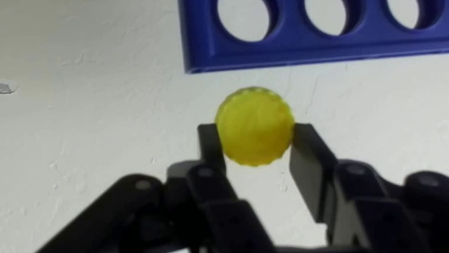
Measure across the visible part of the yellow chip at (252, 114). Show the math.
Actual size ~ 3.1 cm
Edge pixels: (244, 88), (267, 163)
Size in pixels = sqrt((267 - 244)**2 + (163 - 88)**2) = 78 px
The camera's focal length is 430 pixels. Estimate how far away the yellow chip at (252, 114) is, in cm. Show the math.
Distance from the camera = focal length * actual size / size in pixels = 430 * 3.1 / 78 = 17.1 cm
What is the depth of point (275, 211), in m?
0.39
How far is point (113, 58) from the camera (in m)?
0.36
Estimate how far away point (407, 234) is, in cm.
9.1
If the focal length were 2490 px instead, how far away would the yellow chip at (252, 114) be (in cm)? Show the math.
Distance from the camera = focal length * actual size / size in pixels = 2490 * 3.1 / 78 = 99.0 cm
